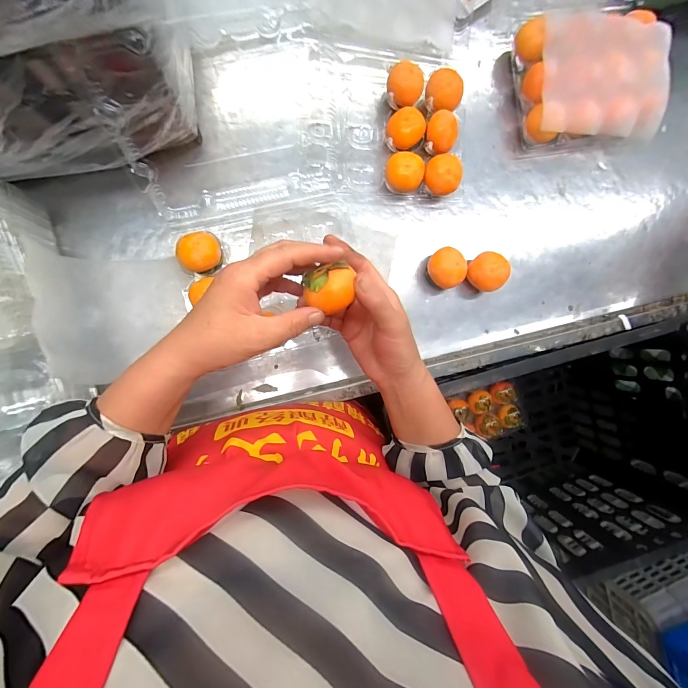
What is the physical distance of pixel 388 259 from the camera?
46.1cm

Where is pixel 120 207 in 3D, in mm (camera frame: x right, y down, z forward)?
(-281, -171, 412)

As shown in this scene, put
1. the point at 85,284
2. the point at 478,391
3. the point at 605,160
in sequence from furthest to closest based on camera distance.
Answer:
the point at 478,391, the point at 605,160, the point at 85,284

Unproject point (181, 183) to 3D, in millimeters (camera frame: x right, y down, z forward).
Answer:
(-210, -207, 423)

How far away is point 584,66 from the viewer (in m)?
0.441

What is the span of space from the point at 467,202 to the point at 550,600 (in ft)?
1.503

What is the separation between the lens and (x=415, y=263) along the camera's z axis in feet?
1.550

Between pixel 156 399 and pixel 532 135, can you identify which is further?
pixel 532 135

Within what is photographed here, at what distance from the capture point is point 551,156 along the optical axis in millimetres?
493

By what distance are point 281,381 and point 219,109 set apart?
1.177ft

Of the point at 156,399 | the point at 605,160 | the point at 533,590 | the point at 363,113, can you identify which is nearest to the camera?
the point at 533,590

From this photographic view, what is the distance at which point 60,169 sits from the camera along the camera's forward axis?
1.103 feet

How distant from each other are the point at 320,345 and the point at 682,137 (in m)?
0.663

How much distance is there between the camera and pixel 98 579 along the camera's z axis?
0.162 meters

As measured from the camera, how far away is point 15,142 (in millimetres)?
274

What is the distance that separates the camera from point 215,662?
0.472 ft

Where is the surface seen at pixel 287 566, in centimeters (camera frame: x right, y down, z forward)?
(-3.1, 12.1, 17.8)

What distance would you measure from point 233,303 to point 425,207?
343 millimetres

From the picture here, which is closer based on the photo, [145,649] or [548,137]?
[145,649]

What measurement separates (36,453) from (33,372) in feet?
0.444

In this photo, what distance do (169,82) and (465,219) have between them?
15.16 inches

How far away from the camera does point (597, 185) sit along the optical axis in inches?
19.81

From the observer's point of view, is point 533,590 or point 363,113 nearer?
point 533,590
